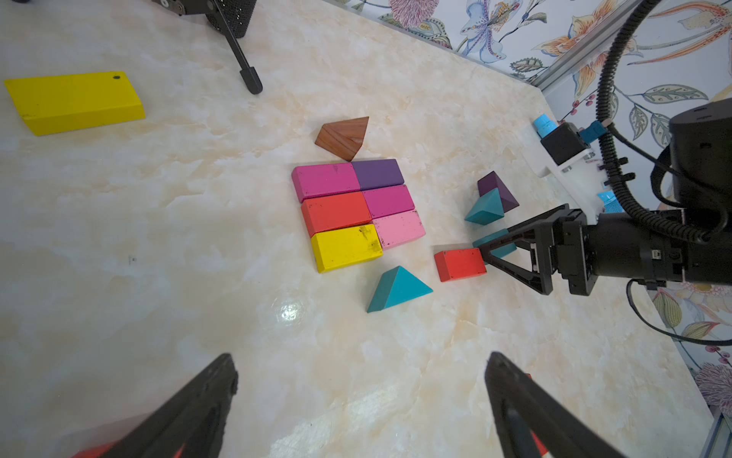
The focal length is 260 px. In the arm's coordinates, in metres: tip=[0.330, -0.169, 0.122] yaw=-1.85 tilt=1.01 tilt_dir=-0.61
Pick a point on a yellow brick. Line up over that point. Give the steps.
Yellow brick: pixel (59, 104)
Where the gripper would land: (291, 364)
Error right in the image: about -0.170 m
Error up in the image: about 0.142 m
Image right, in the arm's axes = (cos(yaw), sin(yaw)) = (cos(-1.85), sin(-1.85)) = (-0.276, -0.961)
Image up, in the arm's axes = (-sin(yaw), cos(yaw)) = (0.961, -0.276)
Move = error right * image right + error up * image up = -0.170 * (-0.276, -0.961) + 0.142 * (0.961, -0.276) = (0.183, 0.124) m
Target = tip + move = (0.330, -0.169) + (0.183, 0.124) = (0.513, -0.045) m
Distance to move = sqrt(0.183^2 + 0.124^2) = 0.221 m
Lined up before the move (within 0.02 m)? 0.221 >= 0.02, so no
